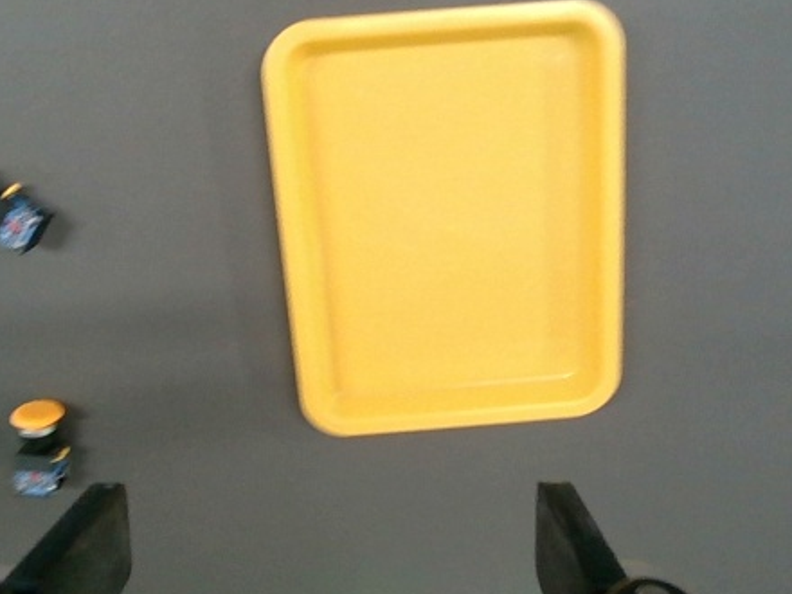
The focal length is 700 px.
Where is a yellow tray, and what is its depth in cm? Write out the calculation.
Position in the image: (445, 143)
Edges: (439, 11), (471, 426)
Span in pixels = √((471 - 439)² + (426 - 11)²) = 416 px
Actual span ≈ 33.6 cm
Depth = focal length × actual span / span in pixels = 700 × 33.6 / 416 = 56.5 cm
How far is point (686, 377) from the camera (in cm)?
60.9
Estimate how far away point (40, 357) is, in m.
0.602
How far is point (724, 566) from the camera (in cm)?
65.8
